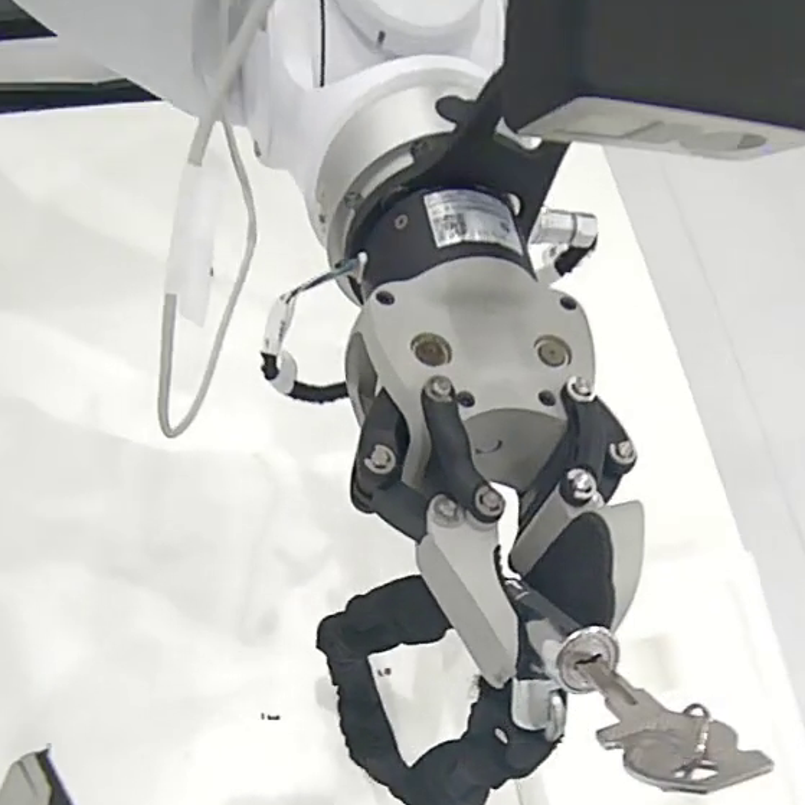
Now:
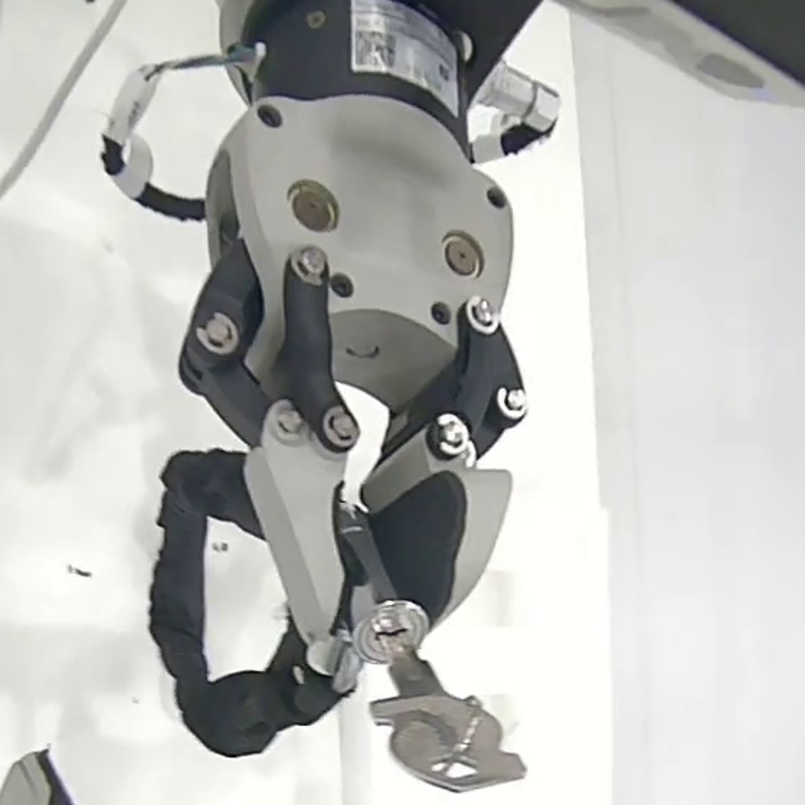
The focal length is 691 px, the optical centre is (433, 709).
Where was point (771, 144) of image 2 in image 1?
out of view
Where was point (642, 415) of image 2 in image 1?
[786, 462]
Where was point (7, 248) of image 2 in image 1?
[193, 471]
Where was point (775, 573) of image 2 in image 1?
out of view
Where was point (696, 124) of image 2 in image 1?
[766, 185]
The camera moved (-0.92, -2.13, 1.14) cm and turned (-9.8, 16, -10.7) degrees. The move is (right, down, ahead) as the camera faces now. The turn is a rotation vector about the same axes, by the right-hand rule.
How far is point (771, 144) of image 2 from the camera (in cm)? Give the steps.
Match in image 1: out of view, so can't triangulate
Estimated depth: about 158.2 cm
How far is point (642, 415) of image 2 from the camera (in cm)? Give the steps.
Match in image 1: (786, 462)
Lens distortion: too large to triangulate
Estimated depth: about 141.7 cm
